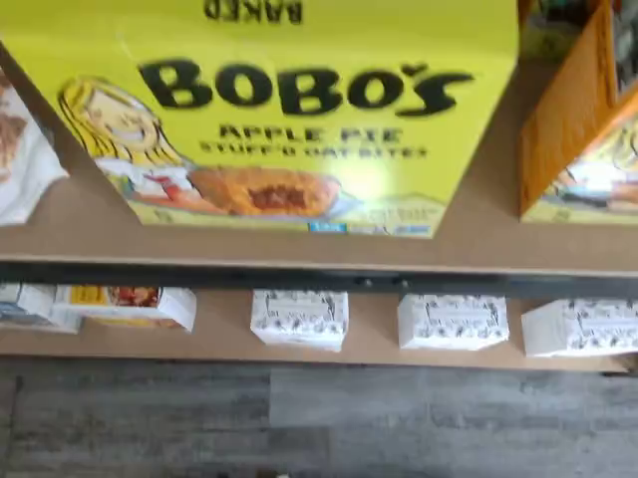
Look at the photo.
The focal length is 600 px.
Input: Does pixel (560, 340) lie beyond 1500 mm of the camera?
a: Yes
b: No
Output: b
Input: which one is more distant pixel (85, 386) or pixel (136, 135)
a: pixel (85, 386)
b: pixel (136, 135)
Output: a
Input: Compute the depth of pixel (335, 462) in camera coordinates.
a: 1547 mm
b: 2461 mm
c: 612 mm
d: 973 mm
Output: d
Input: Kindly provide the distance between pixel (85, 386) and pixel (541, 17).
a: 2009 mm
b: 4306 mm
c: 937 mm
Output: c
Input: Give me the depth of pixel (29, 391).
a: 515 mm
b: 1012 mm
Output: b
